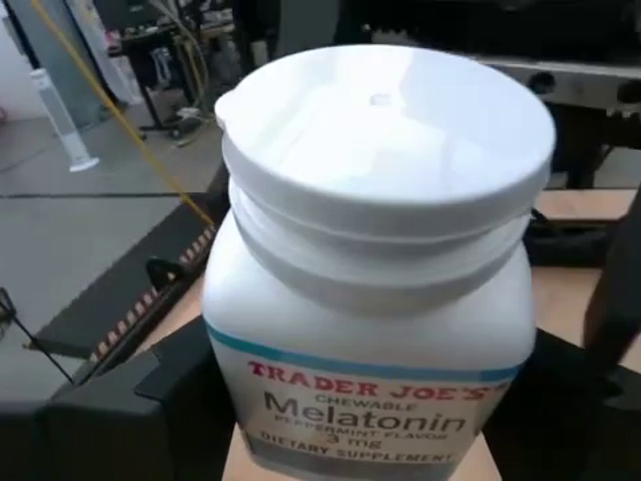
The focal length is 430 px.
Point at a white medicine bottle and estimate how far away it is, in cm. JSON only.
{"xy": [377, 254], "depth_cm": 5.3}
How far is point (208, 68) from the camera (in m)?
4.785
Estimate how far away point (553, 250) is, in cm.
48.5
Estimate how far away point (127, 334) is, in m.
0.524
